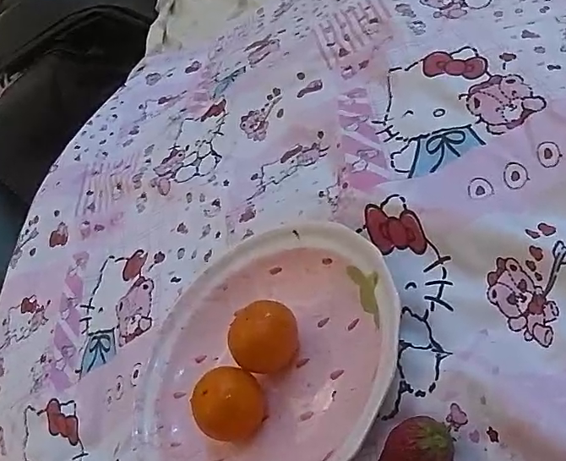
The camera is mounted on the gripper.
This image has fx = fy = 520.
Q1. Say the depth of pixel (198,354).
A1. 36.1 cm

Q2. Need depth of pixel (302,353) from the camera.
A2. 30.8 cm

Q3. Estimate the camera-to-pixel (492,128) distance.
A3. 30.2 cm

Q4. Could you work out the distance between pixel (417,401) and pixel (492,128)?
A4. 17.6 cm

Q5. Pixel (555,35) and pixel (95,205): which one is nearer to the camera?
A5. pixel (555,35)

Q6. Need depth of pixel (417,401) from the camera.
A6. 23.0 cm

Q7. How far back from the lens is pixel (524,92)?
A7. 30.2 cm

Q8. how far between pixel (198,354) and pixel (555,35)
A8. 34.3 cm

